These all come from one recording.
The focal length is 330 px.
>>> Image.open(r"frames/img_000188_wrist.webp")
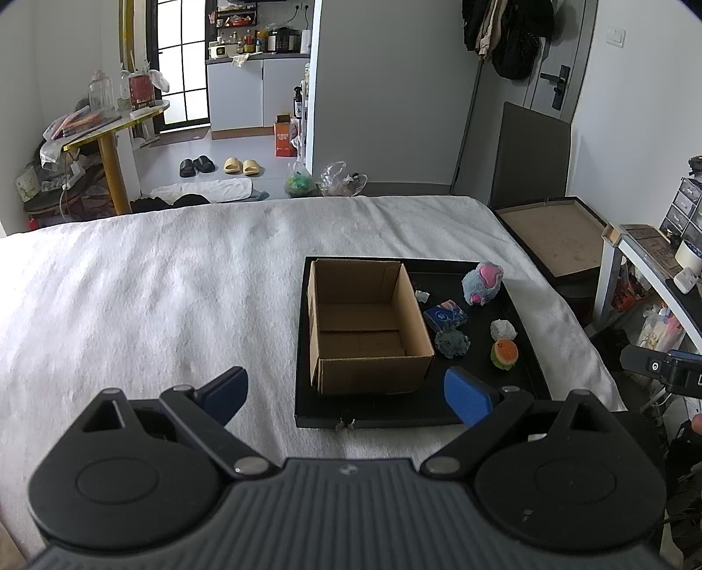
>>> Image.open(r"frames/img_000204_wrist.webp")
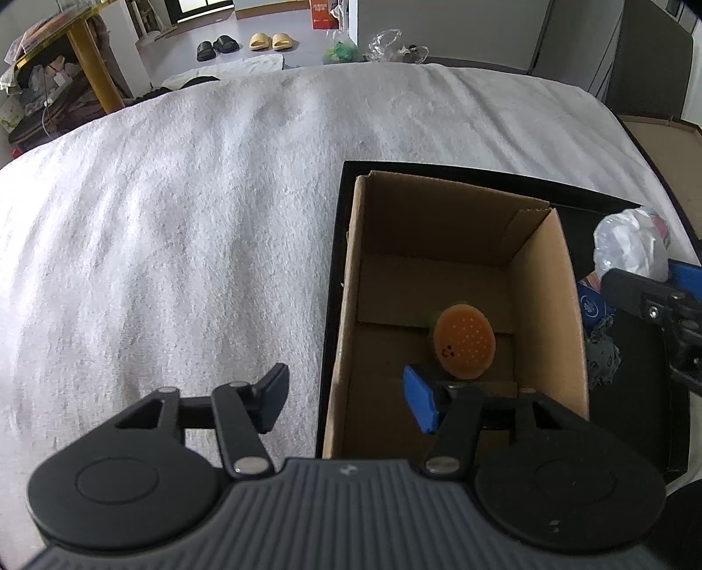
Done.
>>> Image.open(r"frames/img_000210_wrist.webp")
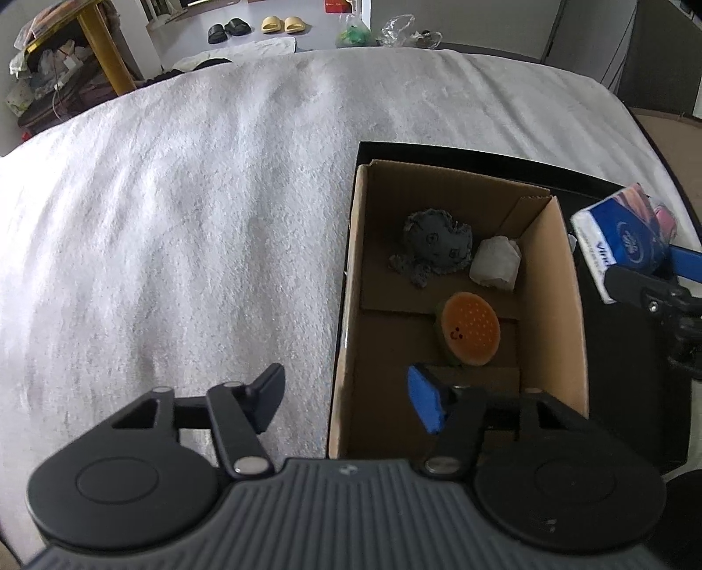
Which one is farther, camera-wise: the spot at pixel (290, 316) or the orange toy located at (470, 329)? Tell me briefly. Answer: The spot at pixel (290, 316), it's more distant.
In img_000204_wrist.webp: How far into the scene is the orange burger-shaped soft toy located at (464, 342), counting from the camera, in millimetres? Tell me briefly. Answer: 216 mm, roughly.
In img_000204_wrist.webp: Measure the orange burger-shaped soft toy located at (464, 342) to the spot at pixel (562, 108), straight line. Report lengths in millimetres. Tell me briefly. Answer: It's about 499 mm.
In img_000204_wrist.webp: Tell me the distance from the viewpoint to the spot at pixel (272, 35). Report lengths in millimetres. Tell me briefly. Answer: Its depth is about 1432 mm.
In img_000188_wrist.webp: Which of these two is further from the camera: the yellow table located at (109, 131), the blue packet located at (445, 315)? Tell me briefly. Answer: The yellow table is more distant.
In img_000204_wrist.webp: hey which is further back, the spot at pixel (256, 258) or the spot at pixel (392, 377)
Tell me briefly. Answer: The spot at pixel (256, 258) is further.
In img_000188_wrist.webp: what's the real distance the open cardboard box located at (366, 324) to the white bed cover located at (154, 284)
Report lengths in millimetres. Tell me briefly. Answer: About 436 mm, straight-line.
